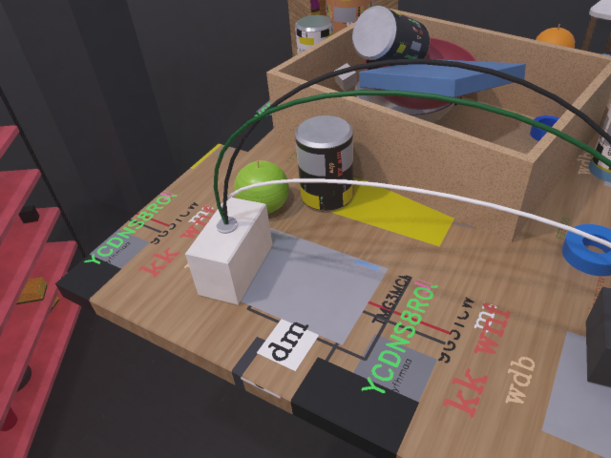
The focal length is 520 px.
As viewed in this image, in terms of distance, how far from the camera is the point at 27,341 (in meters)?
1.47

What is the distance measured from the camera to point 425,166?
0.67 meters

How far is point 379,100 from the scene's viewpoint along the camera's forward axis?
88.8 cm

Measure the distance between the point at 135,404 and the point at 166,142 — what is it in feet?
3.31

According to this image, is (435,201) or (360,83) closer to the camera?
(435,201)

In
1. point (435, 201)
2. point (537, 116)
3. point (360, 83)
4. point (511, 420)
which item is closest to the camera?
point (511, 420)

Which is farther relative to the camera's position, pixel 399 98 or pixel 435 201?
pixel 399 98

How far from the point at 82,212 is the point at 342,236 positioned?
177.3 centimetres

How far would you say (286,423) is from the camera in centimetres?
141.3

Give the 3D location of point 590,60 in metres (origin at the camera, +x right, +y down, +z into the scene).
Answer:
(0.405, -0.239, 0.737)

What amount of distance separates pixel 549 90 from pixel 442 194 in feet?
1.67

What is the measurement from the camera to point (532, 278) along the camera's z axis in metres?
0.60

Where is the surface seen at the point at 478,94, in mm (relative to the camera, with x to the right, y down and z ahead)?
(295, -228, 883)

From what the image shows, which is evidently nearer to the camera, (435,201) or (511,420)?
(511,420)

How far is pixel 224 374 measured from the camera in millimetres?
550

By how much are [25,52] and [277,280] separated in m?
1.63

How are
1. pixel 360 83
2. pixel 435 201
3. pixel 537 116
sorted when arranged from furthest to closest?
1. pixel 537 116
2. pixel 360 83
3. pixel 435 201

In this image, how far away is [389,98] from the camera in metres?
0.77

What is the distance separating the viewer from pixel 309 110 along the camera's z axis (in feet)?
2.46

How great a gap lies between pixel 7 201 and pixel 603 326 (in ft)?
4.88

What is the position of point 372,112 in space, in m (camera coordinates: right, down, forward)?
(0.087, -0.151, 0.672)

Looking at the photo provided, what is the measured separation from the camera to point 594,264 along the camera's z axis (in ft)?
1.92

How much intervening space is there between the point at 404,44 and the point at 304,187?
10.24 inches
